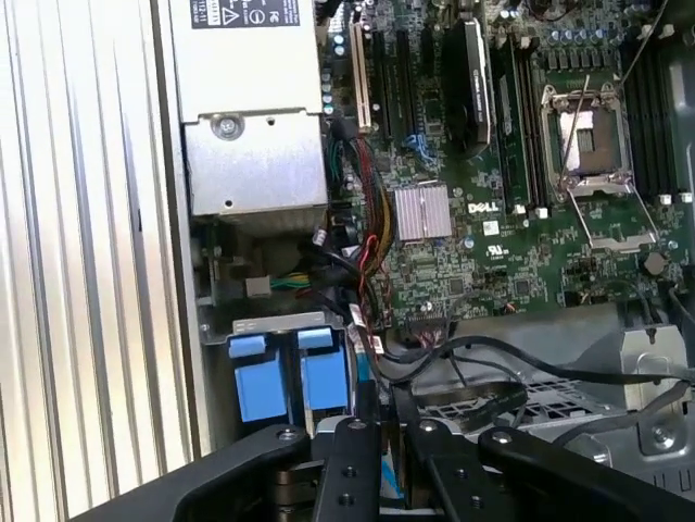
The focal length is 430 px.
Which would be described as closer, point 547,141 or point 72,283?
point 72,283

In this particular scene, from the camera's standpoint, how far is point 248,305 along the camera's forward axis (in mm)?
250

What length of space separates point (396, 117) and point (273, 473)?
0.314m

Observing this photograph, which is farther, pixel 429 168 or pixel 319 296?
pixel 429 168

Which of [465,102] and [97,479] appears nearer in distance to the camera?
[465,102]

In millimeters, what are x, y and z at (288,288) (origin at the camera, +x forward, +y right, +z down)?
(280, -38, 14)

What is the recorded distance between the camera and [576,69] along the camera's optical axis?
1.227ft

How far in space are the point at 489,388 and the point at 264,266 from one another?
211 millimetres

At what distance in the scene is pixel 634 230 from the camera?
14.96 inches

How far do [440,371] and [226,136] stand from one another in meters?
0.264

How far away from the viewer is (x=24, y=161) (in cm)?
33.6

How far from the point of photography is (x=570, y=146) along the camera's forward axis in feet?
1.154

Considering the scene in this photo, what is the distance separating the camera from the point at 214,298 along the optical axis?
0.711 ft

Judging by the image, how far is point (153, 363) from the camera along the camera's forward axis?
0.344m

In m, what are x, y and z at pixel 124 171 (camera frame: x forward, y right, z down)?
(0.347, -0.181, -0.077)

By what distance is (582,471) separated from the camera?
87mm

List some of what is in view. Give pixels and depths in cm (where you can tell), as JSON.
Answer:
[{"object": "thin black disk wire", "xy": [350, 295]}, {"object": "perforated metal cage", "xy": [543, 408], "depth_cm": 30.8}]

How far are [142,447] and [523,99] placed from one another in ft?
1.386
